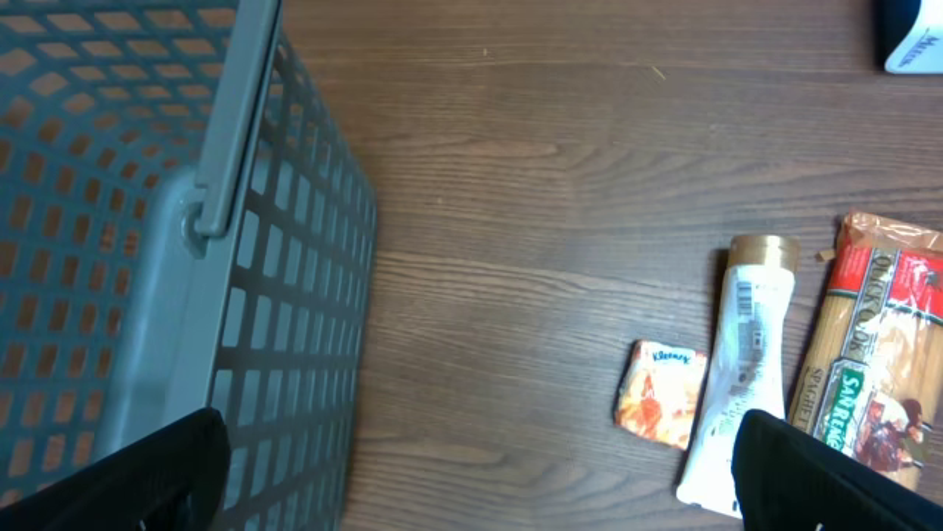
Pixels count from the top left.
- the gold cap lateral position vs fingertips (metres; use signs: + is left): -0.22
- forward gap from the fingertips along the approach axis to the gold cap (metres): 0.26
